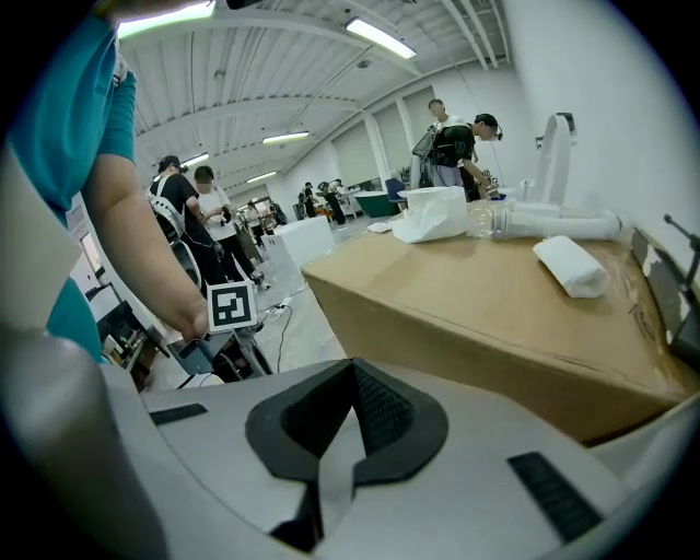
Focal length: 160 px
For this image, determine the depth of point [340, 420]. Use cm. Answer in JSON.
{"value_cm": 8.8}
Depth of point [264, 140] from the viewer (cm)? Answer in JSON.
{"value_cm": 269.6}
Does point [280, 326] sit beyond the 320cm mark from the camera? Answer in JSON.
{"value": false}
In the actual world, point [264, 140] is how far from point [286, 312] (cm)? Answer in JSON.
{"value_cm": 383.1}
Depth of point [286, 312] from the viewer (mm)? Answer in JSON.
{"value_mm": 1444}
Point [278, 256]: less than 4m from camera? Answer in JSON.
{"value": true}
